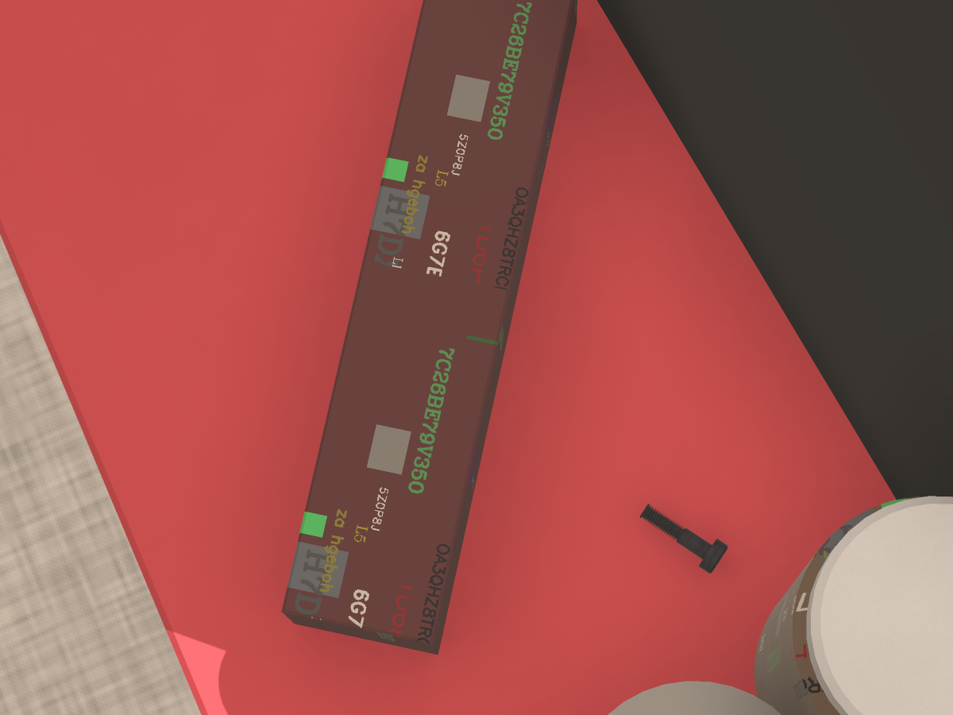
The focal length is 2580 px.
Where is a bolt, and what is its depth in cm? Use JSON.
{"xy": [688, 539], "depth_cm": 72.3}
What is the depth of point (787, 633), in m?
0.609
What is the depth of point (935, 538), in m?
0.577
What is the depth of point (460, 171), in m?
0.717
